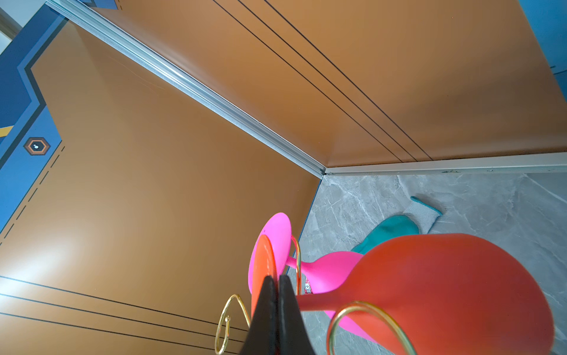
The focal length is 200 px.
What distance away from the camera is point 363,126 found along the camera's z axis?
1.573 feet

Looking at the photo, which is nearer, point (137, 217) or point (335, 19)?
point (335, 19)

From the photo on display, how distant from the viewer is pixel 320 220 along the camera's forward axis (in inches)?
26.87

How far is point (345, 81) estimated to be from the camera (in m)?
0.380

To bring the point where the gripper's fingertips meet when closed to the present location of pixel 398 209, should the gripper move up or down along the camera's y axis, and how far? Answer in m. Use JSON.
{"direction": "down", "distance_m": 0.033}

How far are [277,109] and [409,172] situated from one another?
0.380 meters

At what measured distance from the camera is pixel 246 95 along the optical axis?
58.9 centimetres

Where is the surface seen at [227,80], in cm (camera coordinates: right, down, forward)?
(-13.7, -23.9, 55.5)

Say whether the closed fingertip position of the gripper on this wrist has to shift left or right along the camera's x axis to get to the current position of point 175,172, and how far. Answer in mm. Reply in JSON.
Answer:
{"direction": "left", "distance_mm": 320}

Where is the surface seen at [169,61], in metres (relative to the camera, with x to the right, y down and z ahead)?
(-0.323, -0.312, 0.601)

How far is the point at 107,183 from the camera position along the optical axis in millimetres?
559

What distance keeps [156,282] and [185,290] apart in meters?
0.091

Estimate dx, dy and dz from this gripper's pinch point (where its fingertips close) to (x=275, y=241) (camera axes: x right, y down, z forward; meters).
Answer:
(0.000, 0.014, 0.102)

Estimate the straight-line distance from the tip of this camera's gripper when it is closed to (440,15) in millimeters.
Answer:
322

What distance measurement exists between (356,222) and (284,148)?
36.0 centimetres

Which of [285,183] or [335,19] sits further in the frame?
[285,183]

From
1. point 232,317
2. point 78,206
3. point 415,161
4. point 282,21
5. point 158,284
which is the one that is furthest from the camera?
point 232,317

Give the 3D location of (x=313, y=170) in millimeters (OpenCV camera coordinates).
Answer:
(153, -4, 828)

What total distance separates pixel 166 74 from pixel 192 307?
0.694 meters

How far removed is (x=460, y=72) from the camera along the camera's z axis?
0.276m

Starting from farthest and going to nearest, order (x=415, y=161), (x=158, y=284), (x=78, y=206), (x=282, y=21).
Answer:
(x=158, y=284), (x=78, y=206), (x=415, y=161), (x=282, y=21)

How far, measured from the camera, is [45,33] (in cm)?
51.1

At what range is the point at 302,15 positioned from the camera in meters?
0.301

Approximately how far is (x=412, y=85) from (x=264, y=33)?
10.54 inches

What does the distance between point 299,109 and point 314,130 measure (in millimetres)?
97

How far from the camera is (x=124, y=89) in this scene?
579 millimetres

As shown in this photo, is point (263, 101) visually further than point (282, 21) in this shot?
Yes
